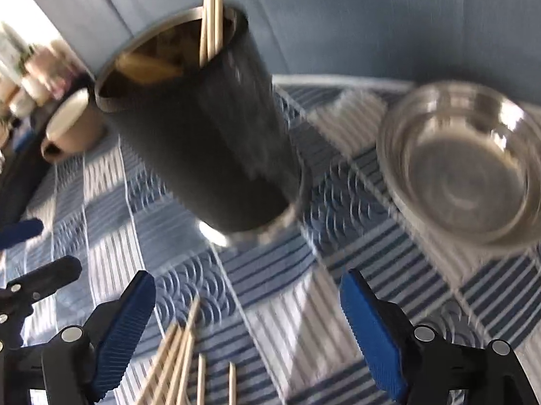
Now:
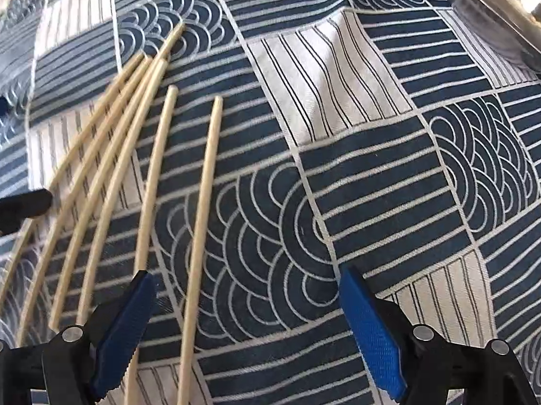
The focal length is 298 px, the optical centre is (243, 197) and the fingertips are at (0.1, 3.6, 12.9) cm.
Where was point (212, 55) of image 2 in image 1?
[224, 328]
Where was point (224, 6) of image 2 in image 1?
[225, 278]
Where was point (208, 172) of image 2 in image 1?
out of view
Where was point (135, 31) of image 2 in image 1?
[166, 300]
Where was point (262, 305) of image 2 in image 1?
out of view
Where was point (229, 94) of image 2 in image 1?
[239, 361]
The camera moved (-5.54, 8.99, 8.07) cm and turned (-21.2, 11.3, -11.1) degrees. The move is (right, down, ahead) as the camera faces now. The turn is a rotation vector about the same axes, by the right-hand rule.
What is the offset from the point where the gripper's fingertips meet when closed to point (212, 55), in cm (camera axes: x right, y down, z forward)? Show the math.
Same point in image 1: (224, 328)
Lens distortion: too large to triangulate
Depth ≈ 15.3 cm
Right of the camera ≈ -1.7 cm
Down from the camera ≈ -8.0 cm
From the fingertips = (right, down, depth) - fingertips = (-1.7, -8.0, 15.3) - (0.1, 3.6, 12.9) = (-1.8, -11.6, 2.4) cm
Between the fingers? no
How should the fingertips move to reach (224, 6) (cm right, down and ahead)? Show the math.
Same point in image 1: (225, 278)
Lens distortion: too large to triangulate
Depth ≈ 16.2 cm
Right of the camera ≈ -1.2 cm
Down from the camera ≈ -12.3 cm
From the fingertips = (right, down, depth) - fingertips = (-1.2, -12.3, 16.2) - (0.1, 3.6, 12.9) = (-1.3, -15.9, 3.3) cm
Between the fingers? no
